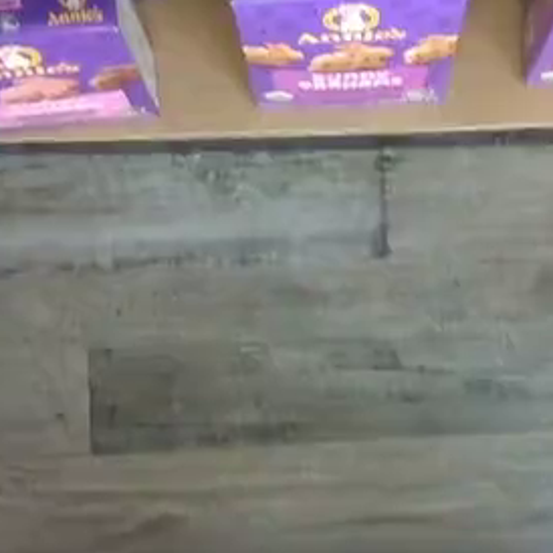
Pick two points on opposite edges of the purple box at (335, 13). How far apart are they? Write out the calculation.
True span ≈ 13.6 cm
Opposite edges: (237, 18), (465, 8)
Span in pixels = √((465 − 237)² + (18 − 8)²) = 228 px
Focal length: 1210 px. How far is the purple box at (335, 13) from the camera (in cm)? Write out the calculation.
Distance = focal length × true span / span in pixels = 1210 × 13.6 / 228 = 72.2 cm
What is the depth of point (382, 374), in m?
0.952
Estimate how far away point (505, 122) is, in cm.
90.0
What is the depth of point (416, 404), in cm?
94.9
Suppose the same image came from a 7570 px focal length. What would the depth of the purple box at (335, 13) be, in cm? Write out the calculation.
Distance = focal length × true span / span in pixels = 7570 × 13.6 / 228 = 451.5 cm
